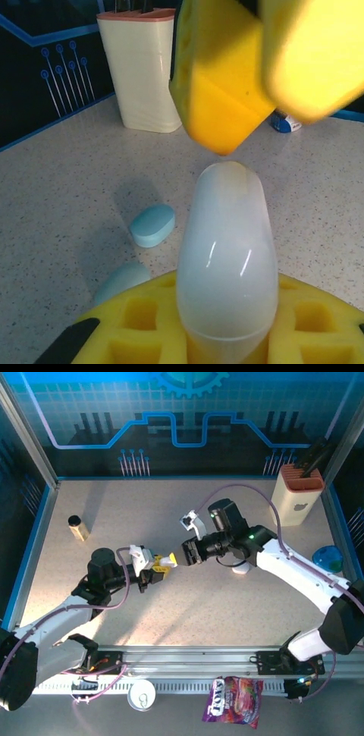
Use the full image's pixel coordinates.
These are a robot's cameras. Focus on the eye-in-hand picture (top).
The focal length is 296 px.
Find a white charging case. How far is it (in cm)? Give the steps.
Position in the image: (226, 250)
Opposite edges: (178, 262), (277, 262)
Span in the image = 277 - 178 = 99 px
Physical span ≈ 2.1 cm
Distance from the camera = focal length × physical span / span in the image = 296 × 2.1 / 99 = 6.3 cm
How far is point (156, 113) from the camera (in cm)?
55.7
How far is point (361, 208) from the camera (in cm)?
40.8
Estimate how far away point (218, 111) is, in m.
0.095
